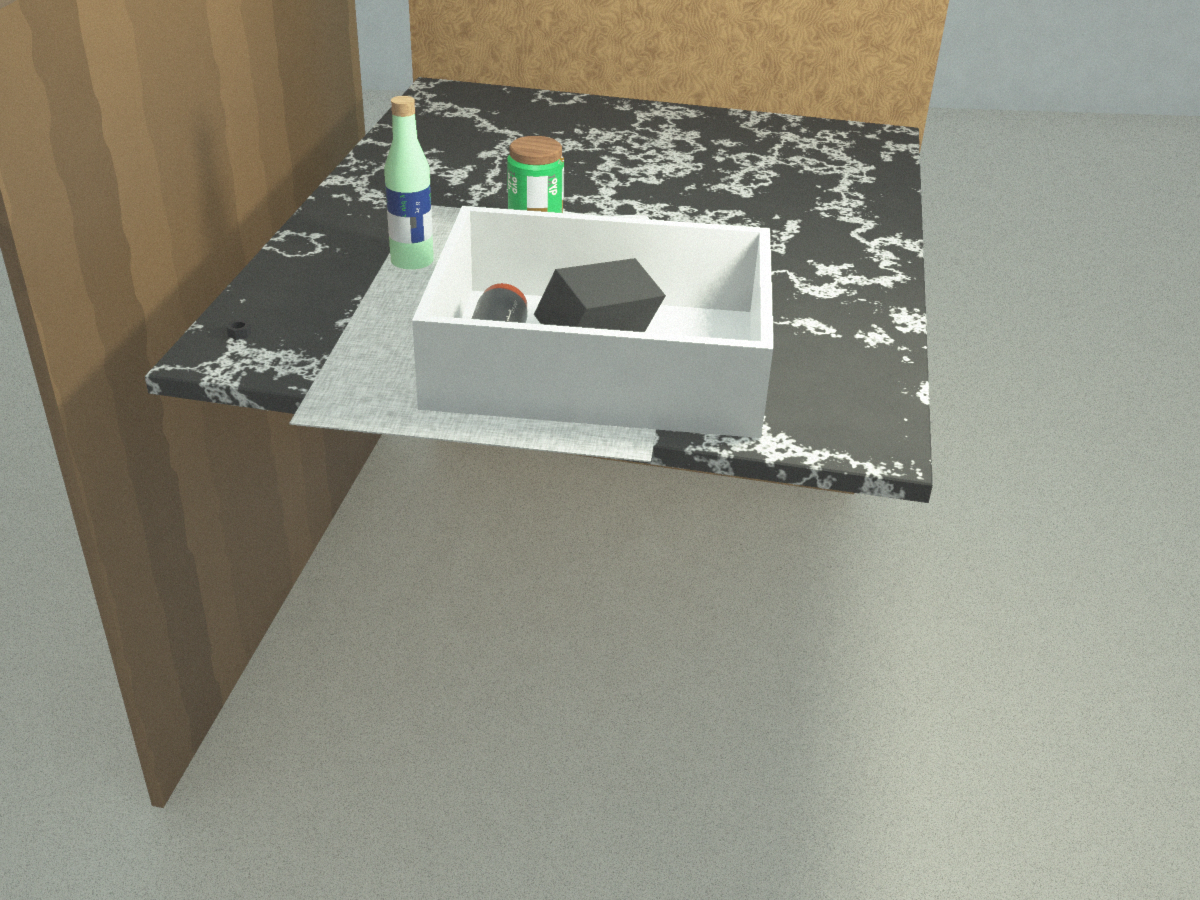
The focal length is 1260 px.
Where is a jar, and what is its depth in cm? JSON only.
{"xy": [535, 175], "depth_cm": 173.8}
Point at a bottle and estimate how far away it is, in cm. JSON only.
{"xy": [408, 192], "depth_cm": 167.9}
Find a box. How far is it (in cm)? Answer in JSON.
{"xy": [601, 297], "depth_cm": 150.2}
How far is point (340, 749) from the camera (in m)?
2.11
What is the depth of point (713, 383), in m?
1.41
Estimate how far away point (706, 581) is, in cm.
248.7
